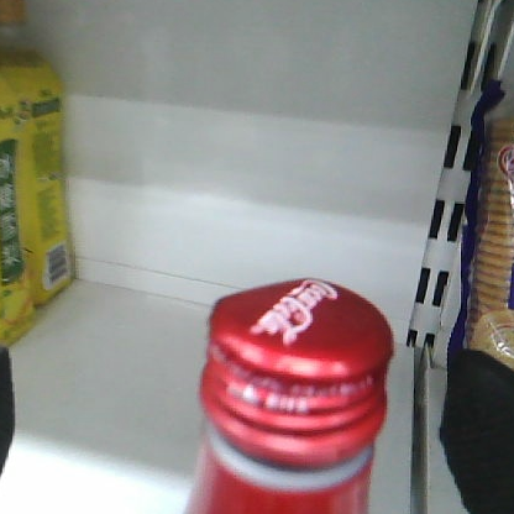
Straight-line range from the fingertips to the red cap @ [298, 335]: 4cm.
